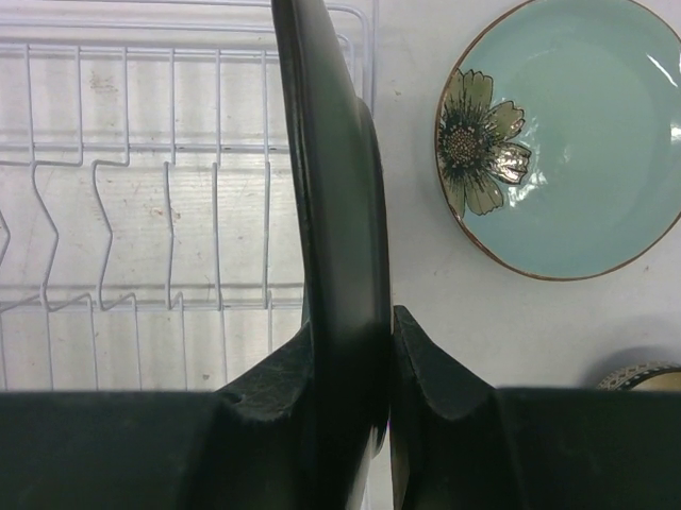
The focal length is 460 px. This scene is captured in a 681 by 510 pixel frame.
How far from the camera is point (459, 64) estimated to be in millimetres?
310

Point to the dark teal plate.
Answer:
(333, 159)

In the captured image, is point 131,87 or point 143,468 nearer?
point 143,468

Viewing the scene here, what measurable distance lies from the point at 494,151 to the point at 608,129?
0.294 ft

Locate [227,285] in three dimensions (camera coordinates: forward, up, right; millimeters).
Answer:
(349, -22, -83)

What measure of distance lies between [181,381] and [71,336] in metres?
0.087

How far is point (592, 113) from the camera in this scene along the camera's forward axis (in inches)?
12.96

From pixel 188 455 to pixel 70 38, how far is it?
0.376 m

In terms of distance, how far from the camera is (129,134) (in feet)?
1.096

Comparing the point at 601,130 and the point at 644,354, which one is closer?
the point at 601,130

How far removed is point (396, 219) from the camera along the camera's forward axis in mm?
341

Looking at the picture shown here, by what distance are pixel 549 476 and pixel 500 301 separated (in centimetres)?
34.0

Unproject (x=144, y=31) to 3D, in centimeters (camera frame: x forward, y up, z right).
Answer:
(32.4, 15.4, -13.4)

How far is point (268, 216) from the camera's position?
34.2 centimetres

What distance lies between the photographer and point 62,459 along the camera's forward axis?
32 millimetres

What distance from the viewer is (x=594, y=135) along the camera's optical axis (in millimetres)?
331

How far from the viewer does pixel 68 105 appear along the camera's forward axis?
1.088 ft
